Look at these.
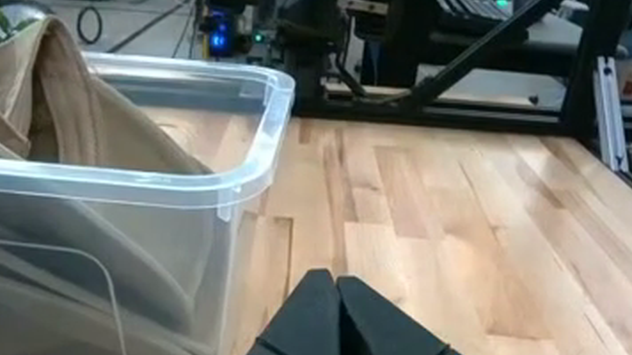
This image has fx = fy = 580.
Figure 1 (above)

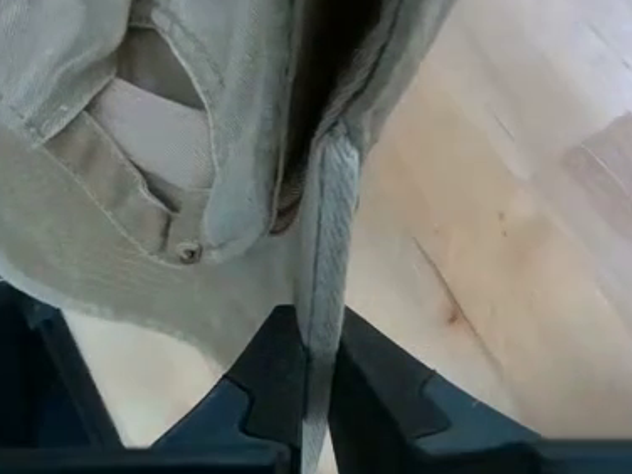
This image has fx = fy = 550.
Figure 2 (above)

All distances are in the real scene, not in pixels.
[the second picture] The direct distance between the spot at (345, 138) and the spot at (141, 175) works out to 4.1in.
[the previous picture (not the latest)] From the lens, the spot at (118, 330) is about 9.6in away.
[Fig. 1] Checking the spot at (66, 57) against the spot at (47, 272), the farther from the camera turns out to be the spot at (66, 57).
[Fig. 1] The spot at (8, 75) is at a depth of 11.8in.
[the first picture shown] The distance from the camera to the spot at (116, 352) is 9.8in.
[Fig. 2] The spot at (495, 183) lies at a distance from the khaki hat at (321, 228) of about 6.1in.
